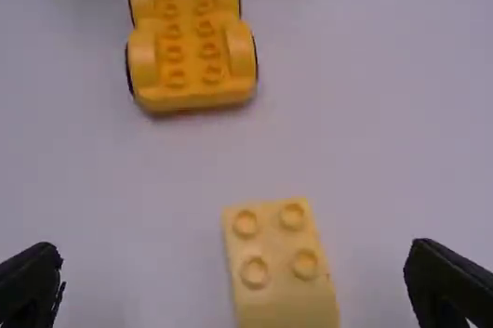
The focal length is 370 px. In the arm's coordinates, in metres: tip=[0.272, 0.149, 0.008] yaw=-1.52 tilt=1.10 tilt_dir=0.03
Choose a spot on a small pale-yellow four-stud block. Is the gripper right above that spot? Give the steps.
Small pale-yellow four-stud block: pixel (287, 309)
Where the gripper would land: (233, 283)
Error right in the picture ~ 0.016 m
Error up in the picture ~ -0.008 m
Picture right, in the arm's axes = (cos(yaw), sin(yaw)) = (cos(-1.52), sin(-1.52)) = (0.051, -0.999)
Picture up, in the arm's axes = (-sin(yaw), cos(yaw)) = (0.999, 0.051)
Move = error right * picture right + error up * picture up = 0.016 * (0.051, -0.999) + (-0.008) * (0.999, 0.051) = (-0.007, -0.016) m
New position = tip + move = (0.272, 0.149) + (-0.007, -0.016) = (0.265, 0.133) m
Length of the move = sqrt((-0.007)**2 + (-0.016)**2) = 0.017 m
Lined up (within 0.02 m)? 0.017 < 0.02, so yes
